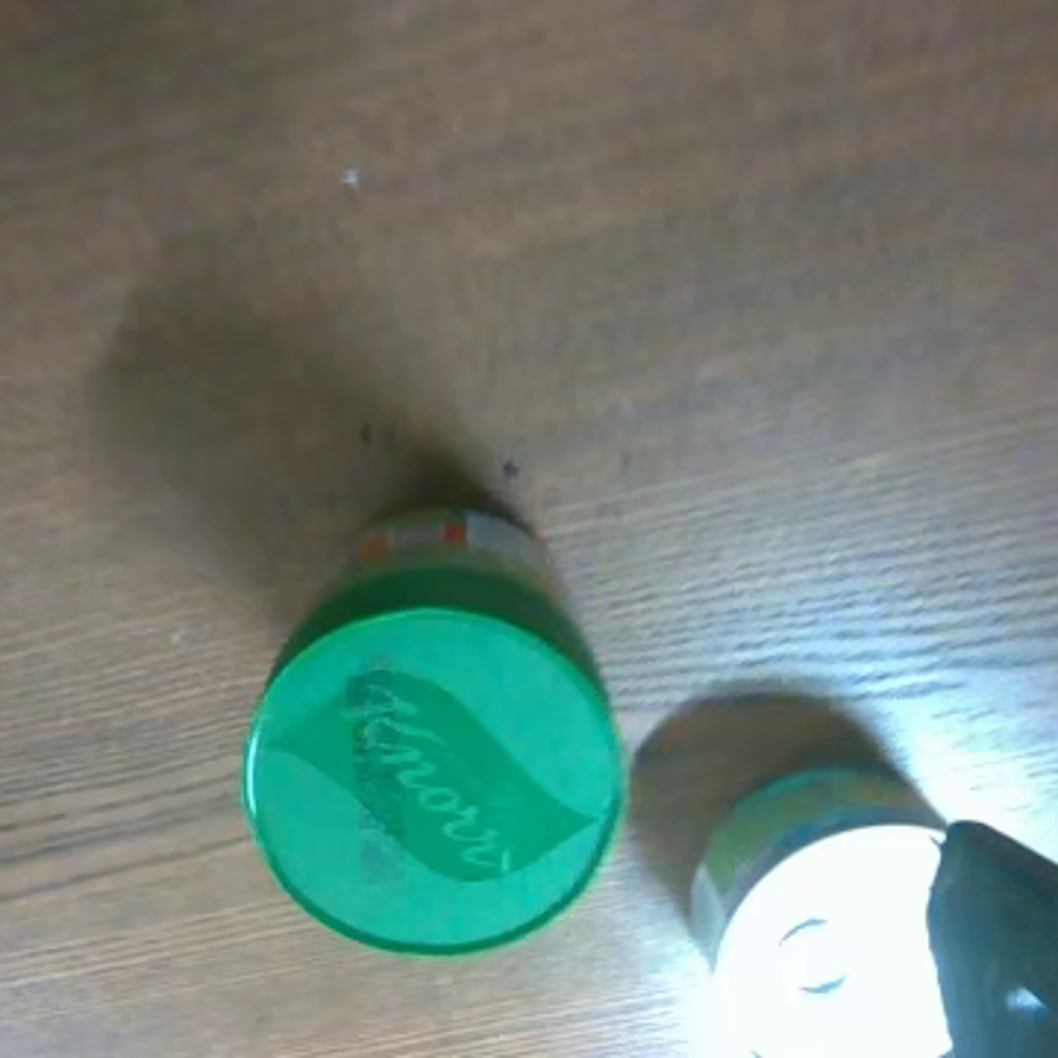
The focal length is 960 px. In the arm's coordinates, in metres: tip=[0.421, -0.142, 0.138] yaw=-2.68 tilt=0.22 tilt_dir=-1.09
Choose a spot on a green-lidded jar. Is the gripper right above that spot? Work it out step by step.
Green-lidded jar: pixel (436, 750)
Spot straight below the gripper: (447, 662)
Error right in the picture ≈ -0.001 m
Error up in the picture ≈ -0.016 m
Picture right, in the arm's axes = (cos(yaw), sin(yaw)) = (cos(-2.68), sin(-2.68)) = (-0.895, -0.445)
Picture up, in the arm's axes = (-sin(yaw), cos(yaw)) = (0.445, -0.895)
Move = error right × picture right + error up × picture up = -0.001 × (-0.895, -0.445) + (-0.016) × (0.445, -0.895) = (-0.006, 0.015) m
Target = tip + move = (0.421, -0.142) + (-0.006, 0.015) = (0.415, -0.127) m
Length of the move = √((-0.006)² + 0.015²) = 0.016 m
Lined up (within 0.02 m)? 0.016 < 0.02, so yes
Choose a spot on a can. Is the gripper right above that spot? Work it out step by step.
Can: pixel (809, 900)
Spot straight below the gripper: (447, 662)
Error right in the picture ≈ 0.085 m
Error up in the picture ≈ -0.078 m
Picture right, in the arm's axes = (cos(yaw), sin(yaw)) = (cos(-2.68), sin(-2.68)) = (-0.895, -0.445)
Picture up, in the arm's axes = (-sin(yaw), cos(yaw)) = (0.445, -0.895)
Move = error right × picture right + error up × picture up = 0.085 × (-0.895, -0.445) + (-0.078) × (0.445, -0.895) = (-0.111, 0.032) m
Target = tip + move = (0.421, -0.142) + (-0.111, 0.032) = (0.310, -0.110) m
Length of the move = √((-0.111)² + 0.032²) = 0.116 m
Lined up (within 0.02 m)? 0.116 ≥ 0.02, so no
